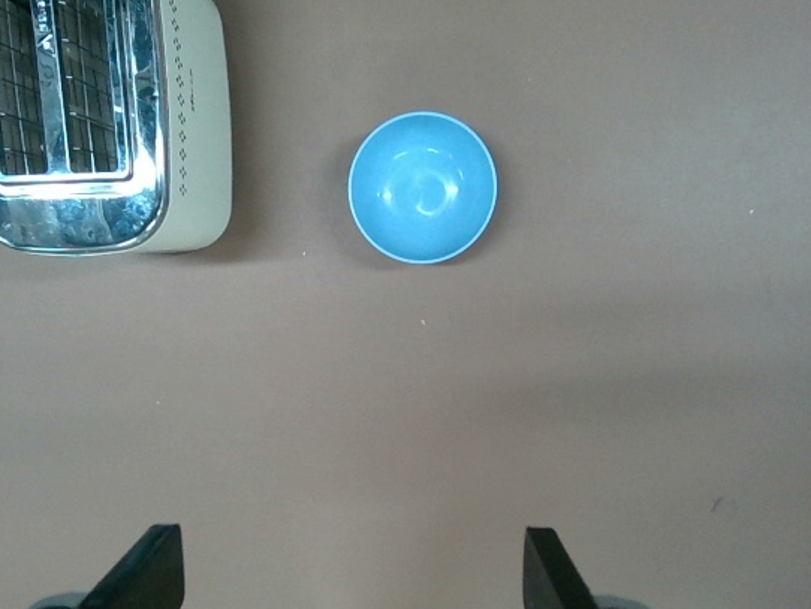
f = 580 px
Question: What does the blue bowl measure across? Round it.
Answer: 13 centimeters.

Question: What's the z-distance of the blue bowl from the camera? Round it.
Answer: 55 centimeters.

